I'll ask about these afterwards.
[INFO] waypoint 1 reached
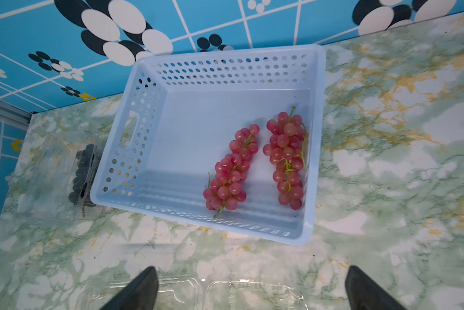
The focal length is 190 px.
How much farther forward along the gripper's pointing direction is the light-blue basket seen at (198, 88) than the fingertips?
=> That'd be 36.2 centimetres.
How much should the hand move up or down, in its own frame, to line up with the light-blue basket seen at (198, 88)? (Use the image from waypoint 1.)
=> Offset is 4.8 centimetres up.
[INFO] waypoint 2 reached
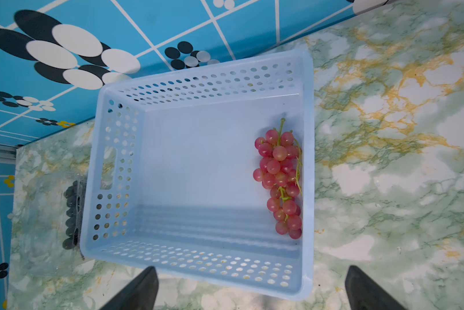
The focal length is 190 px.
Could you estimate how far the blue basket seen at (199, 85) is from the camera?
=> About 29.6 centimetres.
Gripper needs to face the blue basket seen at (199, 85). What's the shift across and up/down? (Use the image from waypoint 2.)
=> About 7.5 centimetres to the left and 6.1 centimetres up.
